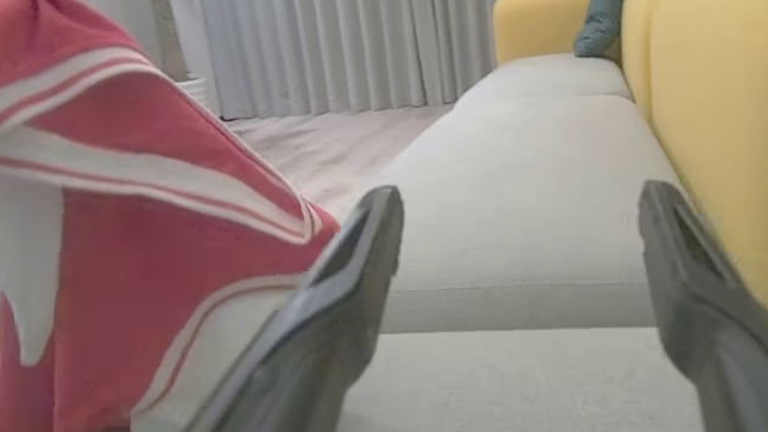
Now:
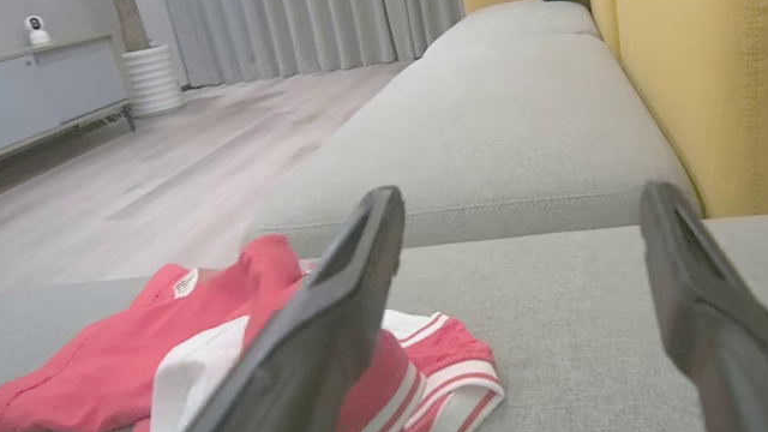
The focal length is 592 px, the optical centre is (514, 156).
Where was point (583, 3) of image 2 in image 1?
[615, 60]
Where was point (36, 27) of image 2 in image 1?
hidden
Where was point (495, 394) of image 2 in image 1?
out of view
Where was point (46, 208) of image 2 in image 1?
hidden
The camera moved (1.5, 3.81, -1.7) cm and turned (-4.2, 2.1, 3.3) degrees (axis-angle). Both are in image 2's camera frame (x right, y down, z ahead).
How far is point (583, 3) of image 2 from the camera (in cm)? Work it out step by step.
Same point in image 1: (615, 60)
Lens distortion: small
Without the rotation = (615, 60) rotated by (4.2, -2.1, -3.3) degrees = (587, 10)
Shift in y = 10 - 3 = 7 px, too small to triangulate
Depth ~ 251.0 cm
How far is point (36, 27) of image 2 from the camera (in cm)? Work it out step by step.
Same point in image 1: hidden, so can't triangulate
Depth ~ 287.3 cm
